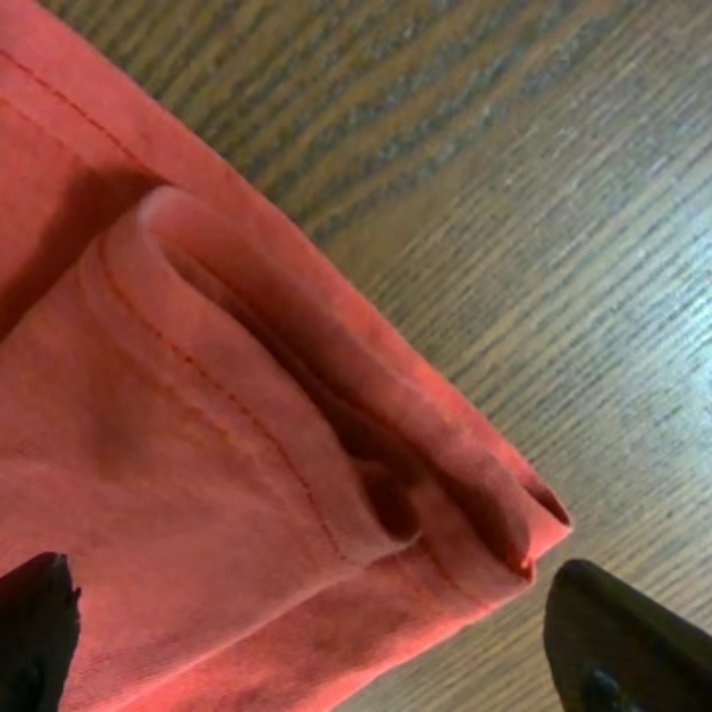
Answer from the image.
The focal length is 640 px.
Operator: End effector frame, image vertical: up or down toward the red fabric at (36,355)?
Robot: up
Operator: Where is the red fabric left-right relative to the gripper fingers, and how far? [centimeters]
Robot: left by 4.5 cm
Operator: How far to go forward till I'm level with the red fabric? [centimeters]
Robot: 2.3 cm
